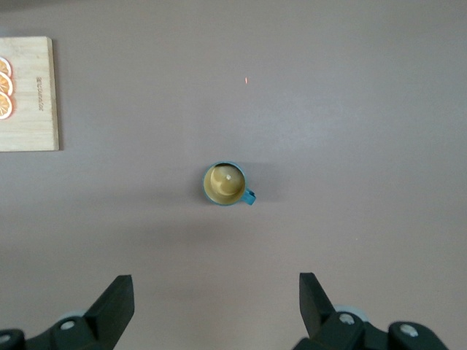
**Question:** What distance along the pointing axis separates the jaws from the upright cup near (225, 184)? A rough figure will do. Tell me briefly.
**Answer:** Roughly 44 centimetres.

